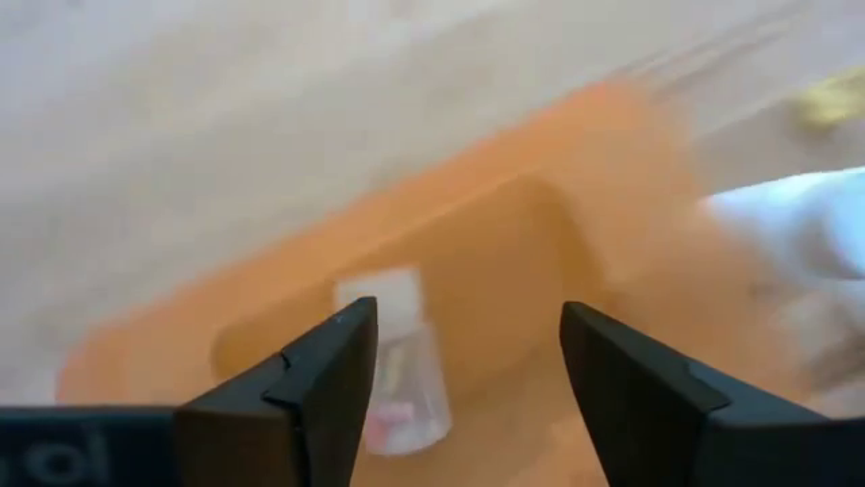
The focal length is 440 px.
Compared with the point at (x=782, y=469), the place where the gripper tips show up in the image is higher.
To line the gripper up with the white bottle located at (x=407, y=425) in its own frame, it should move 2.1 cm to the left and 6.0 cm down.
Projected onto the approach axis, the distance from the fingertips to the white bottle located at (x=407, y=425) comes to 3.1 cm.
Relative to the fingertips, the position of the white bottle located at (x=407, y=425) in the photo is lower.
